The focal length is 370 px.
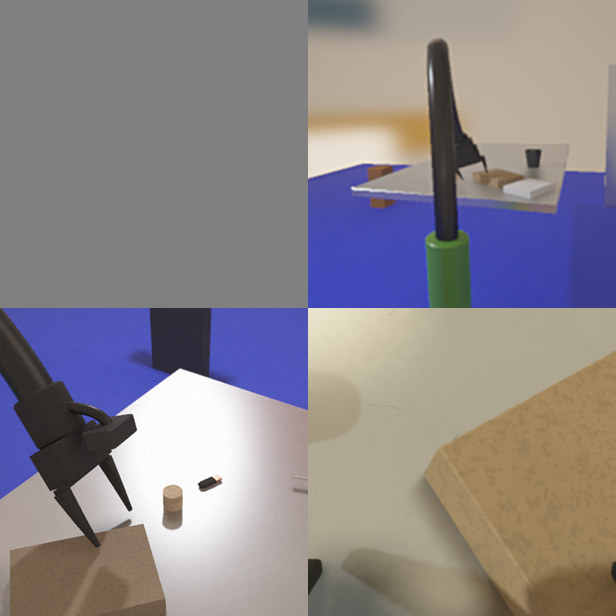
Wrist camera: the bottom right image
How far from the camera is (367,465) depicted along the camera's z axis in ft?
0.451

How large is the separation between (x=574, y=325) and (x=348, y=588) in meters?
0.161

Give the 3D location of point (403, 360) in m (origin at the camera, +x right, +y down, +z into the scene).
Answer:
(-0.025, -0.043, 0.155)

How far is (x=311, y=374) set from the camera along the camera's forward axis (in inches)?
5.62

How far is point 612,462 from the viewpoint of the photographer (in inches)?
5.08

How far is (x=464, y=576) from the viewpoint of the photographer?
0.134m

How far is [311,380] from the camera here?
0.466 feet

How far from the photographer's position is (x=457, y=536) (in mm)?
138

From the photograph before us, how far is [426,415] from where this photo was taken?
0.492 feet

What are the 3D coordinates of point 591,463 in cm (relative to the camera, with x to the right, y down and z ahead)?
(4.5, 0.0, 12.7)

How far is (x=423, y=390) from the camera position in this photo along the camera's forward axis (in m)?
0.153

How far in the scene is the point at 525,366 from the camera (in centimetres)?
17.1

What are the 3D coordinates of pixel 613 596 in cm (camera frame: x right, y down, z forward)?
(4.7, 4.2, 11.3)

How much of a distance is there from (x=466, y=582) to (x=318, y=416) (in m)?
0.083
